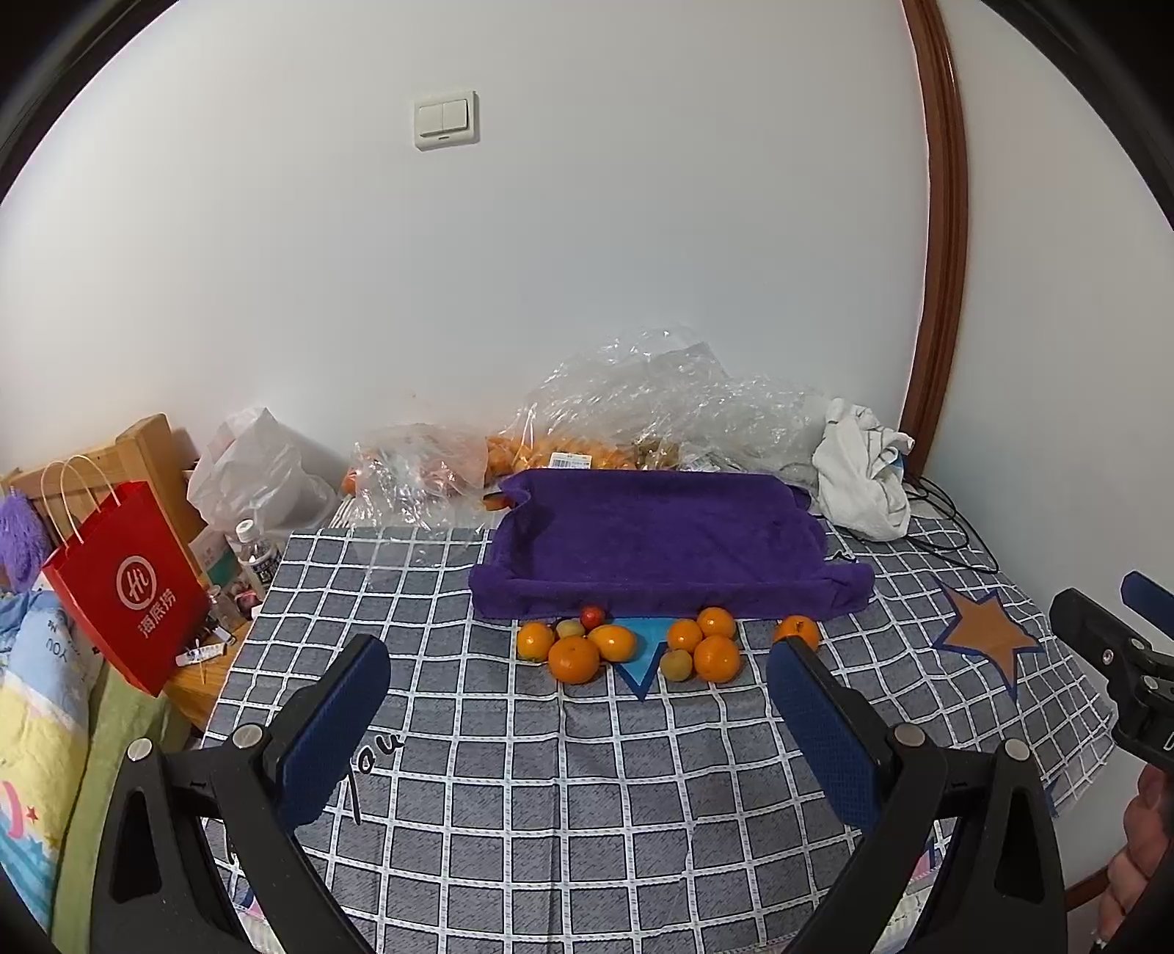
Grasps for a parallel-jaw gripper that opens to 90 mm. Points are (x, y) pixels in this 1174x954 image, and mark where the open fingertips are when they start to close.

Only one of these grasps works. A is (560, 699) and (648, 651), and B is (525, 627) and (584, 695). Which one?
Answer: B

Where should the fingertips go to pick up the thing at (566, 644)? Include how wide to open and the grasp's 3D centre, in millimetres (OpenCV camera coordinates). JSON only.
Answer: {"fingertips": [[613, 619], [619, 682]], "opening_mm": 69, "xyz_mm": [30, 119, 375]}

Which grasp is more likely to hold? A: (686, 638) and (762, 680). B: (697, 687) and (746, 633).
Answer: B

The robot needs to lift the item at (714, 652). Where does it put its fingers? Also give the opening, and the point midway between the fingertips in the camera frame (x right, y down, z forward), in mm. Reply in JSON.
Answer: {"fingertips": [[653, 636], [750, 661]], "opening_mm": 90, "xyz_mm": [105, 120, 369]}

